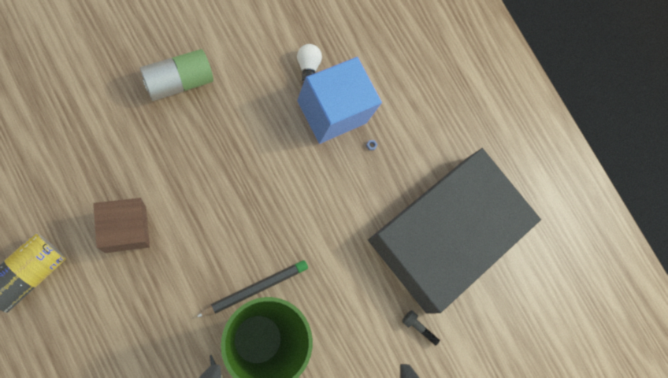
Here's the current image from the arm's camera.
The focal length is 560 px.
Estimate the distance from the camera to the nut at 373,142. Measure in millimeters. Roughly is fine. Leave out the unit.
580

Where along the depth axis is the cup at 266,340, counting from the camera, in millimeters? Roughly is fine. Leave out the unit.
514

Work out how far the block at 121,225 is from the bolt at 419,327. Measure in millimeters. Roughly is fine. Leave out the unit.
287

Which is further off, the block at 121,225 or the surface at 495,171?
surface at 495,171

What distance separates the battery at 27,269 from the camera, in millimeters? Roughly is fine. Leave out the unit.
462

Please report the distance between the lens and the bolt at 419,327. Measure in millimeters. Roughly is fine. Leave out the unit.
537

